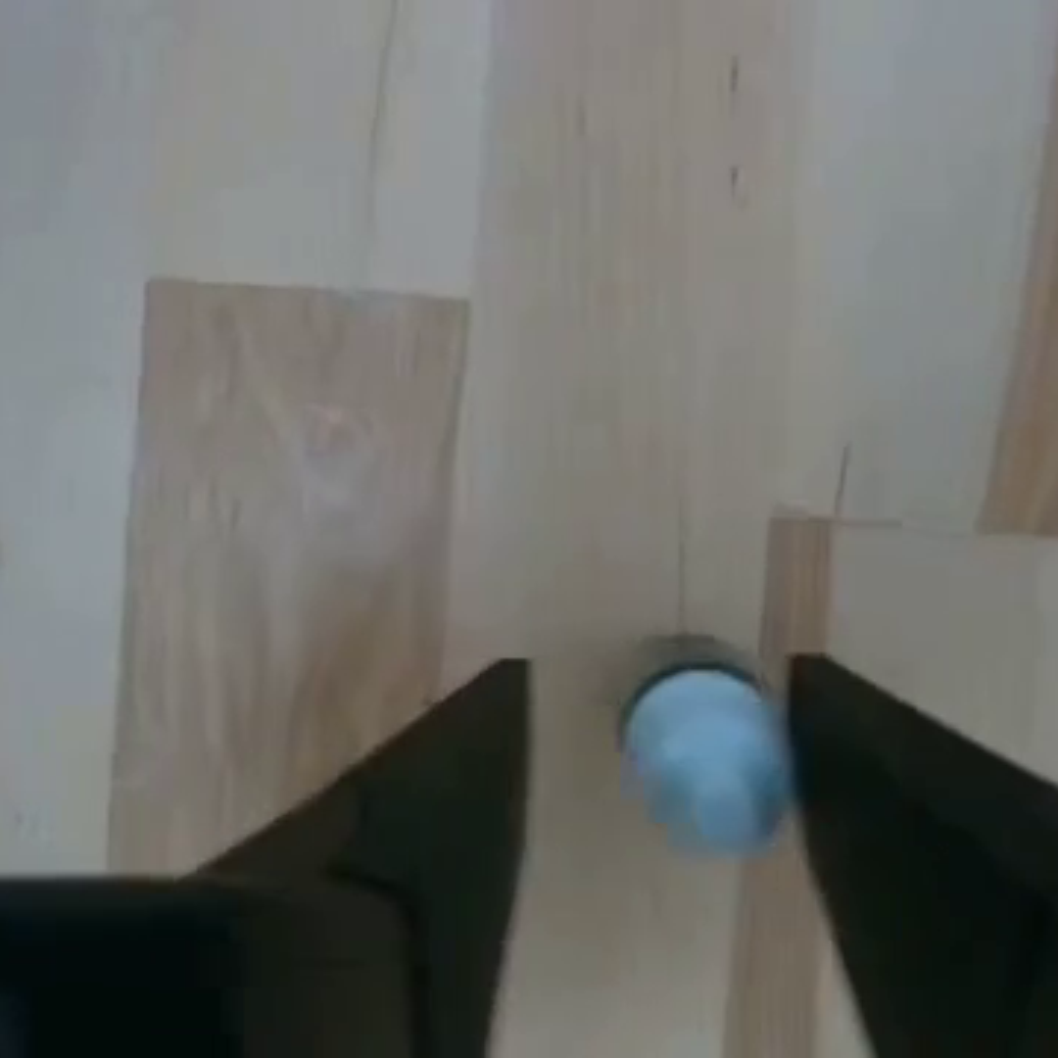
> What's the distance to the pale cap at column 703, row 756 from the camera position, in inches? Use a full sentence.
Measured from the camera, the pale cap at column 703, row 756 is 3.5 in away.
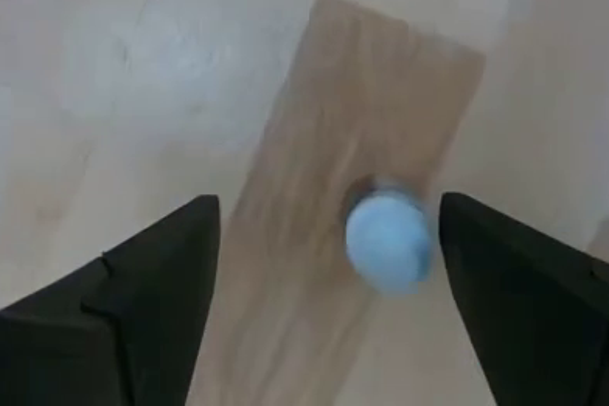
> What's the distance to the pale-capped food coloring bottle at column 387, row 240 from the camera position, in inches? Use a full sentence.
Measured from the camera, the pale-capped food coloring bottle at column 387, row 240 is 4.3 in away.
